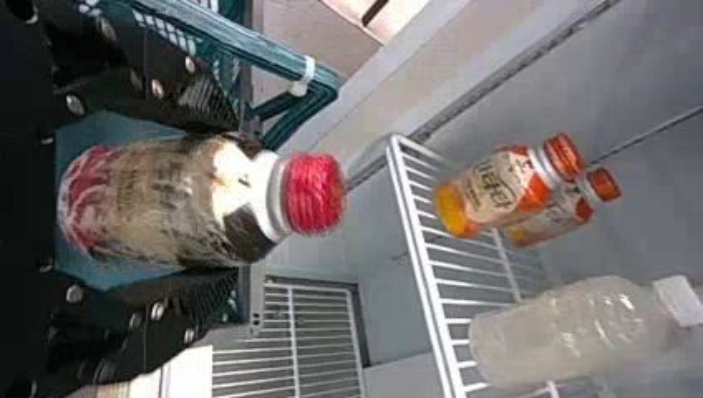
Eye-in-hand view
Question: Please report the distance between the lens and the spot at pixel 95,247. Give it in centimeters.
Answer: About 17 centimeters.

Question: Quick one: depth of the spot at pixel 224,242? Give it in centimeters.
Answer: About 16 centimeters.

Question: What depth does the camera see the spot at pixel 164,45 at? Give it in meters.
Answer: About 0.13 meters.

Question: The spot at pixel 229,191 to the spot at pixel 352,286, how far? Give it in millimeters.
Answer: About 744 millimeters.

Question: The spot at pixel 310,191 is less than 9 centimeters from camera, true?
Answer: No.

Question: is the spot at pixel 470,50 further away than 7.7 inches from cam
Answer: Yes.

